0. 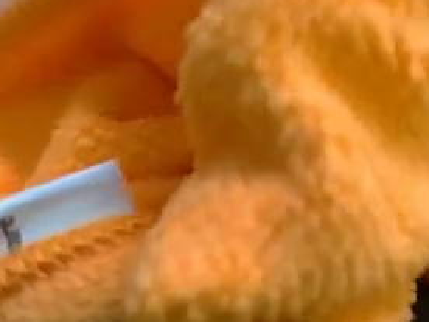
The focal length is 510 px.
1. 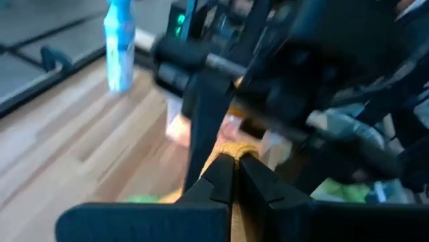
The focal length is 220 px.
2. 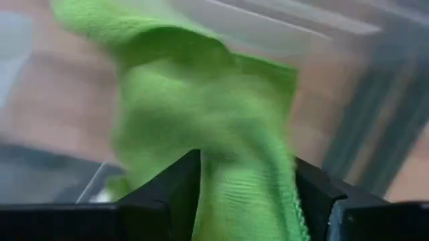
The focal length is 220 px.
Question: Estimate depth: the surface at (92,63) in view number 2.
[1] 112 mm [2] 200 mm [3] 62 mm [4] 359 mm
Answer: [2] 200 mm

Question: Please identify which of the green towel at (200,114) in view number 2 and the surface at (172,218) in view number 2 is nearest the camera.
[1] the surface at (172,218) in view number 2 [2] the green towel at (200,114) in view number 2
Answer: [1] the surface at (172,218) in view number 2

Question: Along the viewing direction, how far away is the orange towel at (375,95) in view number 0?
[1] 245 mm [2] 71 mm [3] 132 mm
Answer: [2] 71 mm

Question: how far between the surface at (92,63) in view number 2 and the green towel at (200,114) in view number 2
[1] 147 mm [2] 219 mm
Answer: [1] 147 mm

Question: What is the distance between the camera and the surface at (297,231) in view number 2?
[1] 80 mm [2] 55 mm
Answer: [1] 80 mm

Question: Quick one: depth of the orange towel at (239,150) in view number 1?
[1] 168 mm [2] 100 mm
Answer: [2] 100 mm

